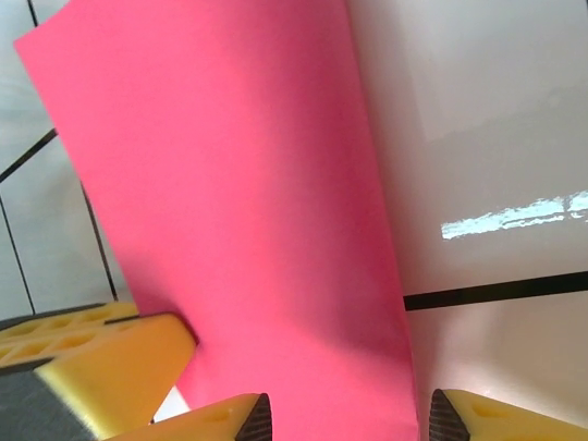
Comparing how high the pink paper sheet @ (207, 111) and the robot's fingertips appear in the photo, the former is higher.
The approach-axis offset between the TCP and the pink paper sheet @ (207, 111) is 5.7cm.
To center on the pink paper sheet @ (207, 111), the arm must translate left.
